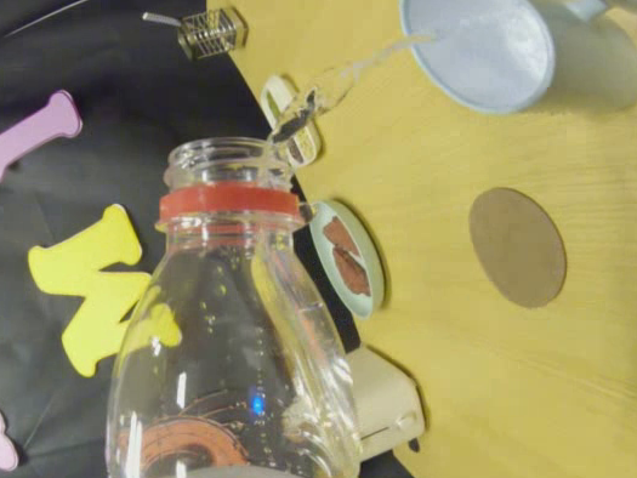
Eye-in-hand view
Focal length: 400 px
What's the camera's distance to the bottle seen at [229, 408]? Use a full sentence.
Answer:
The estimated depth of the bottle seen at [229, 408] from the camera is 65 mm.
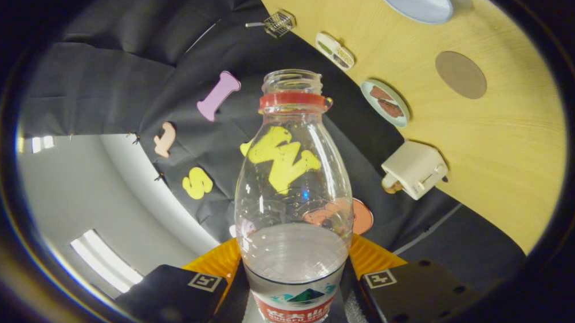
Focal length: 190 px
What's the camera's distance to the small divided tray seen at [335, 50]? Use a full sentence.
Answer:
The estimated depth of the small divided tray seen at [335, 50] from the camera is 482 mm.
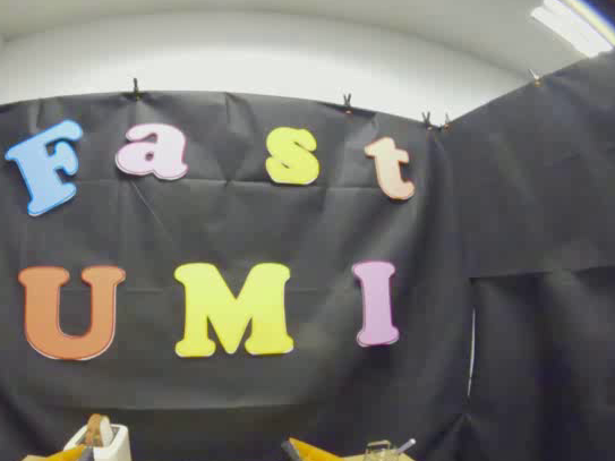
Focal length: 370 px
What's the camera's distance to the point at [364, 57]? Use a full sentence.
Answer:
The estimated depth of the point at [364, 57] from the camera is 1658 mm.
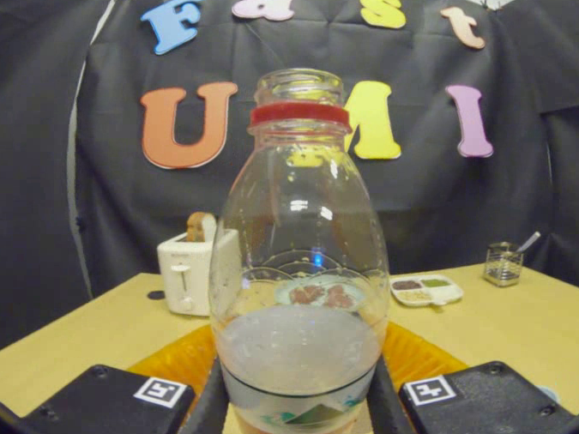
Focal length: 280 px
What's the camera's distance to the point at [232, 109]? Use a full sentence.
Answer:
The estimated depth of the point at [232, 109] from the camera is 753 mm.
